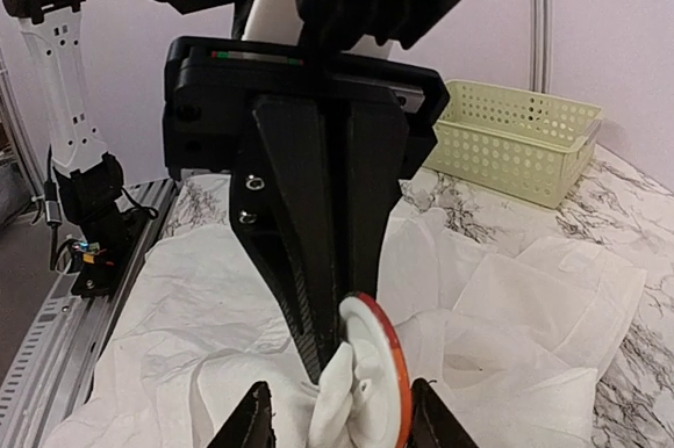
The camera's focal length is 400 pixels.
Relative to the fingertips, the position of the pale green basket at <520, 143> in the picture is higher.
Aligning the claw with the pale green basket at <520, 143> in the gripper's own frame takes 219 millimetres to the right and 38 millimetres down.
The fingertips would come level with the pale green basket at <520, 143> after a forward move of 351 millimetres.
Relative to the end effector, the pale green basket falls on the right.
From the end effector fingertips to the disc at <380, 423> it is 20 millimetres.
